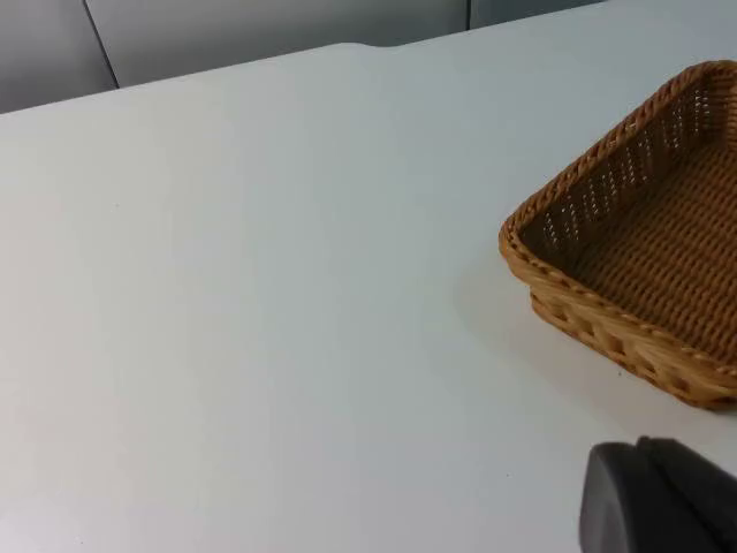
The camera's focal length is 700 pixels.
**Question:** What's the distance between the basket near x=656, y=229 and pixel x=601, y=364? Tell me briefly. Not visible? Then just say "not visible".
**Answer:** About 12.9 cm, straight-line.

**Question:** How far apart, point to point, are pixel x=417, y=385 and pixel x=8, y=427? Tell me briefly.
**Answer:** About 27.3 cm, straight-line.

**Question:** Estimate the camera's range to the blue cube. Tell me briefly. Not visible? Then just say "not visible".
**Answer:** not visible

**Question:** Pixel x=699, y=378 is how far from the camera? Tell me briefly.
**Answer:** 40.2 cm or so.

